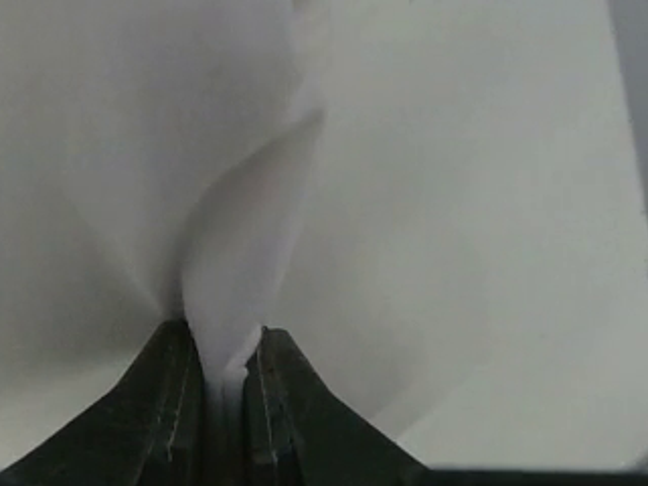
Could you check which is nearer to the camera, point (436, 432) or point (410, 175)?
point (410, 175)
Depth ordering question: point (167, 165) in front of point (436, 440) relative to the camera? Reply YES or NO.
YES.
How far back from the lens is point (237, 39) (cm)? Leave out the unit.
14.5
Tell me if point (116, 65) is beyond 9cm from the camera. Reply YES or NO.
YES.
